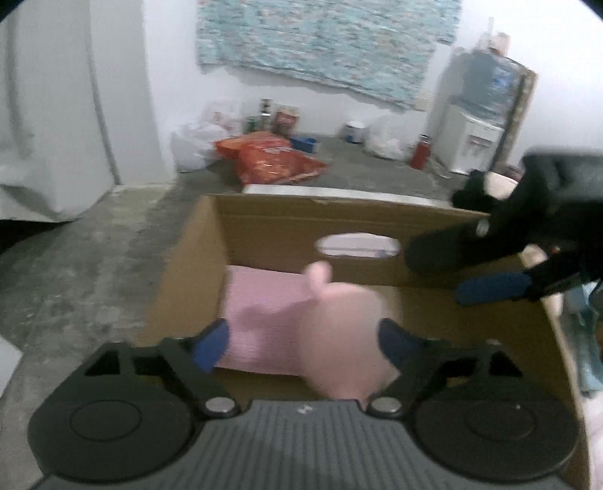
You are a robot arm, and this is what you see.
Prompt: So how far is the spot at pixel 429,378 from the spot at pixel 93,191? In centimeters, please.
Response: 147.1

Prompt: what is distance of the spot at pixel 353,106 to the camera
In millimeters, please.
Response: 1497

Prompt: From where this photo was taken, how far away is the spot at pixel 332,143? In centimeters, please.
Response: 157.1

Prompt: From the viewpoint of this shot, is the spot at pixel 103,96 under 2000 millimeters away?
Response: Yes

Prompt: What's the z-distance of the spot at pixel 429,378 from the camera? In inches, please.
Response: 2.7

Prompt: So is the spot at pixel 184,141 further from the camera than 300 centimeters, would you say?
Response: No

